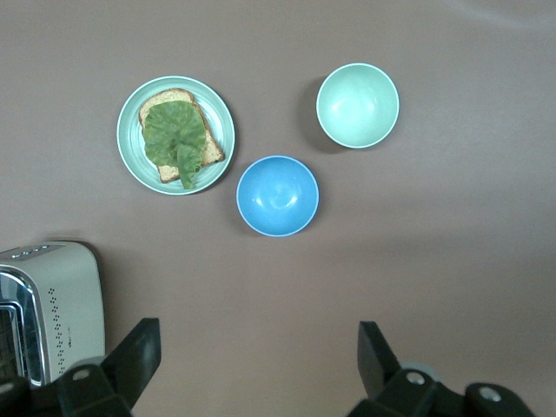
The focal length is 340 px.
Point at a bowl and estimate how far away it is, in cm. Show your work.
Position in the image: (358, 100)
Edges: (328, 135), (387, 75)
Apparent size = √((387 − 328)² + (135 − 75)²) = 84 px
True size ≈ 13.2 cm
Depth = focal length × true size / apparent size = 340 × 13.2 / 84 = 53.4 cm
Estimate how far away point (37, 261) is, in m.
0.481
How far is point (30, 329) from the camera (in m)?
0.453
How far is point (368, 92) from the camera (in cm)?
57.6
